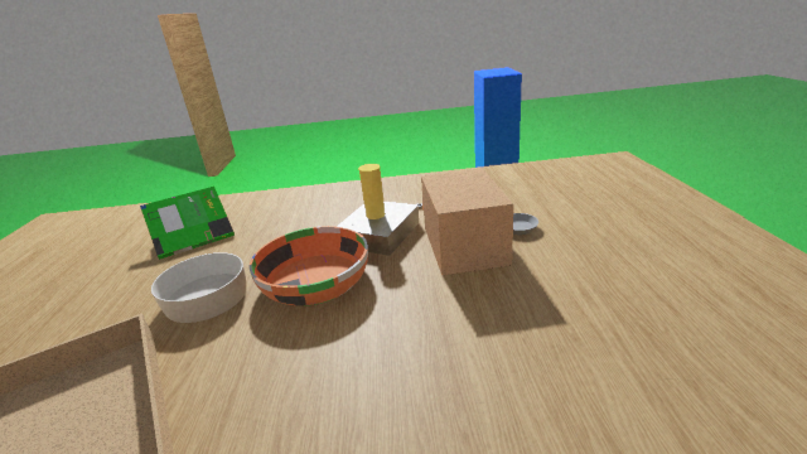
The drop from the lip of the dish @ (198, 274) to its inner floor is 2.8 centimeters.
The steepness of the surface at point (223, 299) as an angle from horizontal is 83 degrees.
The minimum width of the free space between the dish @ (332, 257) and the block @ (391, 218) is 0.9 centimeters.
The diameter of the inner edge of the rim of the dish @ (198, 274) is 9.5 centimeters.
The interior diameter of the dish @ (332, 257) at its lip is 12.9 centimeters.
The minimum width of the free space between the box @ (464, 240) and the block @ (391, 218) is 1.6 centimeters.
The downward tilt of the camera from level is 27 degrees.
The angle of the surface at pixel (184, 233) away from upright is 52 degrees.
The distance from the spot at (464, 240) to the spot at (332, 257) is 17.5 centimeters.
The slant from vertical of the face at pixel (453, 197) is 90 degrees.
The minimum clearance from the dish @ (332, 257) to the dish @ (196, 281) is 1.0 centimeters.
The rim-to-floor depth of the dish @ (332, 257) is 3.4 centimeters.
